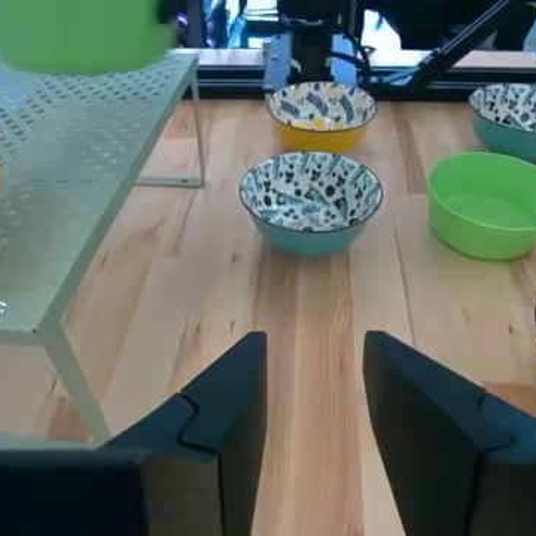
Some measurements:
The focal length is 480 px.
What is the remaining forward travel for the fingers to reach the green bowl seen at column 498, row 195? 374 mm in the pointing direction.
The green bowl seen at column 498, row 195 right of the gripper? Yep
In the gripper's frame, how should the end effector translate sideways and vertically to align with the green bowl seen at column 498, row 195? It's 208 mm to the right and 35 mm down.
